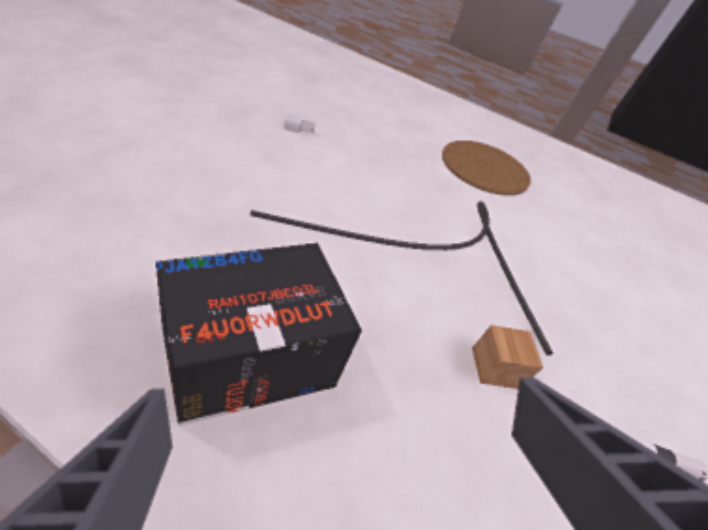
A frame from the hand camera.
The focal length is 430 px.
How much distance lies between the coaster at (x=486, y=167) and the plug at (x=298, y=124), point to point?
21.1cm
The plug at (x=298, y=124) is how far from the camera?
45.2cm
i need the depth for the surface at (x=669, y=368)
35.4cm
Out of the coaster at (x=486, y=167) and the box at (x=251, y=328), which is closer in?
the box
